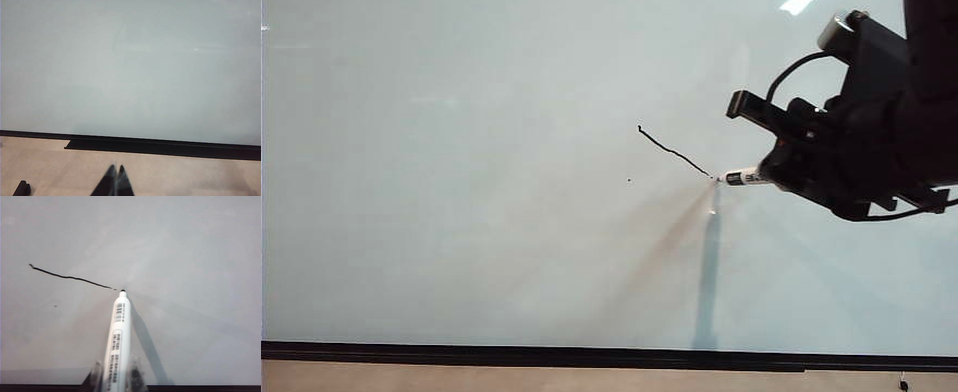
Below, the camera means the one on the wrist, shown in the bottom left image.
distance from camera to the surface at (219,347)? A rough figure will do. Depth: 205mm.
